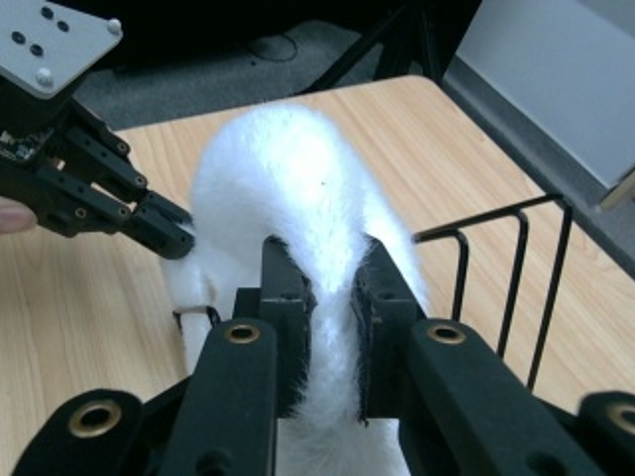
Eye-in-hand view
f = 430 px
Question: Need to know the nearer one: the point at x=114, y=98 or the fluff @ x=328, y=298.
Answer: The fluff @ x=328, y=298.

Question: I need to know if the point at x=576, y=336 is closer than 10 in to the camera. Return a boolean.
Answer: false

Question: How far is the point at x=40, y=139 away from the point at x=88, y=237? A rough figure will do.
Answer: Somewhere around 6 in.

